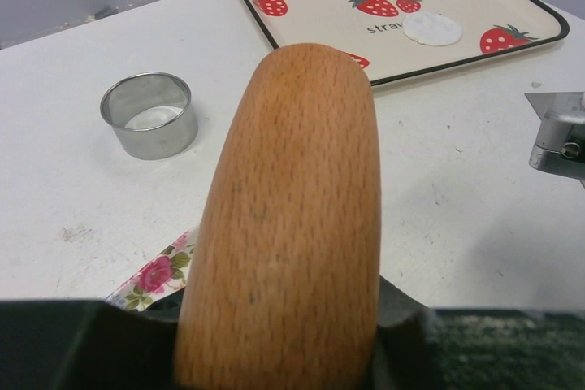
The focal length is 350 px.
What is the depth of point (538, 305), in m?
0.239
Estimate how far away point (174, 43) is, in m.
0.382
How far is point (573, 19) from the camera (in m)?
0.461
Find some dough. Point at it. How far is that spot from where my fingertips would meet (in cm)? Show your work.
Where the fingertips would meet: pixel (302, 239), depth ≈ 14.9 cm
Dough: pixel (430, 28), depth ≈ 41.9 cm
Forward = object depth - fingertip depth = 41.9 - 14.9 = 27.0 cm
Right of the fingertips ≈ 14.4 cm
Down from the fingertips ≈ -22.2 cm
Distance = sqrt(forward^2 + right^2 + down^2) = sqrt(27.0^2 + 14.4^2 + (-22.2)^2) = 37.8 cm
